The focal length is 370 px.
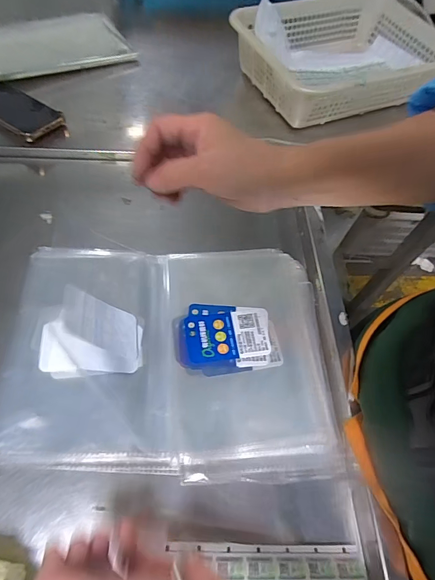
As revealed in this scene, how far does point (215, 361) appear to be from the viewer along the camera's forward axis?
1.407 ft

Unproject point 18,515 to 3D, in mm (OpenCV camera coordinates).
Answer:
(-191, 218, 343)

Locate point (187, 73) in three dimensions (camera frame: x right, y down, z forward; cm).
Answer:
(-5.9, -41.3, 71.9)

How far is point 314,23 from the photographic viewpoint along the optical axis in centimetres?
76.0

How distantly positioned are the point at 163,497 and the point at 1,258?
362mm

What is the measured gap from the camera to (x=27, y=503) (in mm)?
349

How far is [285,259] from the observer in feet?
1.686

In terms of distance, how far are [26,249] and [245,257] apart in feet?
0.973

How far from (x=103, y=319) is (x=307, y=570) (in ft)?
1.014

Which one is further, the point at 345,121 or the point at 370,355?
the point at 345,121

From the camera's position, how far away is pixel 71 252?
484mm

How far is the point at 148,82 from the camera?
69.5 cm

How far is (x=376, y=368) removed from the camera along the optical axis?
1.203ft

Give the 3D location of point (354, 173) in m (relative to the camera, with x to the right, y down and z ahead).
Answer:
(0.104, -0.088, 0.290)

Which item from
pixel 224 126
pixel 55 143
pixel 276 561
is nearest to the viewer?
pixel 224 126

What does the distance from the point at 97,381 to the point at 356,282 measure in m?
1.346

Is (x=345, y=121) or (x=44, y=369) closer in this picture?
(x=44, y=369)

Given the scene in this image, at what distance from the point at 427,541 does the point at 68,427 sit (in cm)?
34.3

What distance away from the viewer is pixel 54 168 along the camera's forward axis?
0.593m

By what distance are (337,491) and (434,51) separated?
79.0 cm

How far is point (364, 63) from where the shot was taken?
0.778 metres

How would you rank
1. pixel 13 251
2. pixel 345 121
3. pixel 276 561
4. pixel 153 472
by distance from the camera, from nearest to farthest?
pixel 276 561, pixel 153 472, pixel 13 251, pixel 345 121

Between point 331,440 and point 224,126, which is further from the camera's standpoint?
point 331,440
